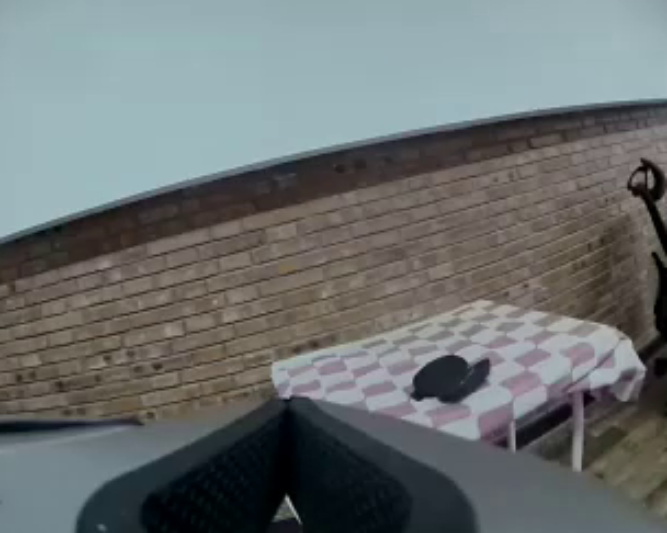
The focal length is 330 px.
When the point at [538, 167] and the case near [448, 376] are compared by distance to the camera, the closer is the case near [448, 376].
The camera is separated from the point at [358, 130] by 1023 millimeters.
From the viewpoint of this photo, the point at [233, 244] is 1095 millimeters away.
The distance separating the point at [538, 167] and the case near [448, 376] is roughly 1106 millimeters.
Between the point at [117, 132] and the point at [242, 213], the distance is 496 millimeters.
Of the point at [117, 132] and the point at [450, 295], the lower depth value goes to the point at [117, 132].
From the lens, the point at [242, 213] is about 1097 millimeters away.
